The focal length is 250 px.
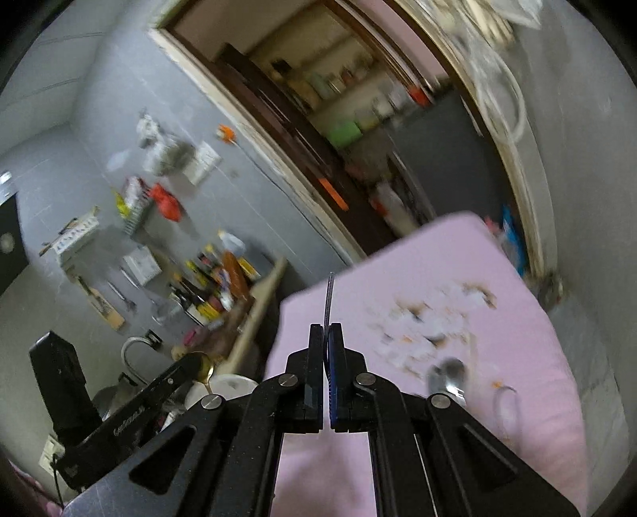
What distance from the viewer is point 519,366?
6.59 inches

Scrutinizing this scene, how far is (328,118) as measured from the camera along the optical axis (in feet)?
5.756

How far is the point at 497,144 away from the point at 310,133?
3.844 ft

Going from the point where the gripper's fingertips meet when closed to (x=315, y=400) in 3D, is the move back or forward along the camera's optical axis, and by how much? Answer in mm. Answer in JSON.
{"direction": "back", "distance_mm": 58}

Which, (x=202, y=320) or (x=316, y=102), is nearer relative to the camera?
(x=202, y=320)

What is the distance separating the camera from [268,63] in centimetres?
147.7

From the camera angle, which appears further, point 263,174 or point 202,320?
point 202,320

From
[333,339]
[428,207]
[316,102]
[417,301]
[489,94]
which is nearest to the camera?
[333,339]

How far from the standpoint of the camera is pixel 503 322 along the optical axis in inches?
8.64

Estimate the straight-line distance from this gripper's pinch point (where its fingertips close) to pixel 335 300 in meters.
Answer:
0.368

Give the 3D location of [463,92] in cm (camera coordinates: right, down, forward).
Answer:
(49.3, -60.4, 56.8)

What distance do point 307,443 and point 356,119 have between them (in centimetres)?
204.3

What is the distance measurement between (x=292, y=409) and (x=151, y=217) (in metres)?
1.223

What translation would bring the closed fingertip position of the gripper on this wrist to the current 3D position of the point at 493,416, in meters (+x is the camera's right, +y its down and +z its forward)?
(0.160, 0.101, 0.024)

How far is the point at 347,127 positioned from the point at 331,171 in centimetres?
51.0

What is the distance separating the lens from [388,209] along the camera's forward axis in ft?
5.420

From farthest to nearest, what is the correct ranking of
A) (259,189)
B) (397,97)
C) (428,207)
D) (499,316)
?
(397,97) > (428,207) > (259,189) > (499,316)

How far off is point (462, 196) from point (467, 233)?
2.823 feet

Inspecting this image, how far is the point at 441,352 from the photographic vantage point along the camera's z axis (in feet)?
0.841

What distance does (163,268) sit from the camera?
101.0 centimetres

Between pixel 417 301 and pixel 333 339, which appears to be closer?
pixel 333 339

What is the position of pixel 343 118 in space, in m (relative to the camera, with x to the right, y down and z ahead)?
(0.192, -1.235, 1.736)

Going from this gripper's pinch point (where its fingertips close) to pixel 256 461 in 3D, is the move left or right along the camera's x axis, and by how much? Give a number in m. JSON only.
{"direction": "left", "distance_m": 0.016}

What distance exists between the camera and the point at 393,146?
977mm

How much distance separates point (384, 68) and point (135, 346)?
7.860ft

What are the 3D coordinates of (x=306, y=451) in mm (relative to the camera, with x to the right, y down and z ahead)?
(-18, 244, 260)

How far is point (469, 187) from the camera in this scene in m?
0.996
